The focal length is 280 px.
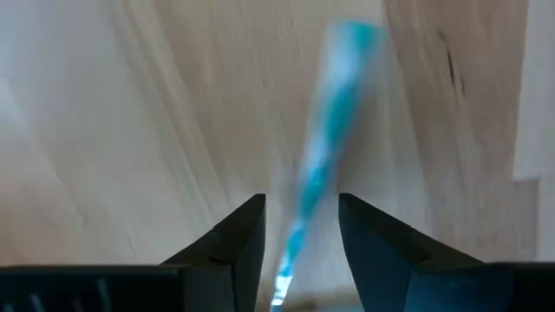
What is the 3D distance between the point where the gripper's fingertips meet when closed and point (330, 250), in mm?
29

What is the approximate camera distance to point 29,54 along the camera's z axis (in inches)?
3.87

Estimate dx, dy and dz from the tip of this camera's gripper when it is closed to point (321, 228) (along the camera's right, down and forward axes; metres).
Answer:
(0.008, 0.011, 0.011)

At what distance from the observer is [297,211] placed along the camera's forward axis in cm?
11.8

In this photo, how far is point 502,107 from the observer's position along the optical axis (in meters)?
0.098

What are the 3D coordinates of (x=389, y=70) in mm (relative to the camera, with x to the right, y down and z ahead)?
(38, -30, 95)

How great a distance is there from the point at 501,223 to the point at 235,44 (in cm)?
12.7

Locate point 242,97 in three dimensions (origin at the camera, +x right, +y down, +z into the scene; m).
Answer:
(-0.013, -0.022, 0.101)

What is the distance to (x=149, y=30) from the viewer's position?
0.307 ft

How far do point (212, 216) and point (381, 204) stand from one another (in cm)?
7.1

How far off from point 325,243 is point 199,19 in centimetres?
10.0

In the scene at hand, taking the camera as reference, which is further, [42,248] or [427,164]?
[42,248]

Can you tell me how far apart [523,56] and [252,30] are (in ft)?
0.294

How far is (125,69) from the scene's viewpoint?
0.099m

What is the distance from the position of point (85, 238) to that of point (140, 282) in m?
0.120

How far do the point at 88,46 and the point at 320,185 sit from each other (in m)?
0.098

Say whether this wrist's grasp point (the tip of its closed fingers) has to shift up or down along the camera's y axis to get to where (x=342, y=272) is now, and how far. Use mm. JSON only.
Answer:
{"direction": "down", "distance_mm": 33}

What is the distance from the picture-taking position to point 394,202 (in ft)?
0.374

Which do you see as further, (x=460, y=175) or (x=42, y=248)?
(x=42, y=248)

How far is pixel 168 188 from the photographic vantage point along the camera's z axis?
11.6 centimetres

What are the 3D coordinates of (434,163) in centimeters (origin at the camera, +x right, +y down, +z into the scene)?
(5.9, 0.2, 10.7)

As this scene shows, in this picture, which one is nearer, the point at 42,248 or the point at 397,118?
the point at 397,118

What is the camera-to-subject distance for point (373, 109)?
0.329 ft

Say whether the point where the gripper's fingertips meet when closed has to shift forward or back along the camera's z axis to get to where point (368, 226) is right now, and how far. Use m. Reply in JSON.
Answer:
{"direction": "back", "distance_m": 0.031}

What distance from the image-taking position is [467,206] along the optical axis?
11.3 centimetres
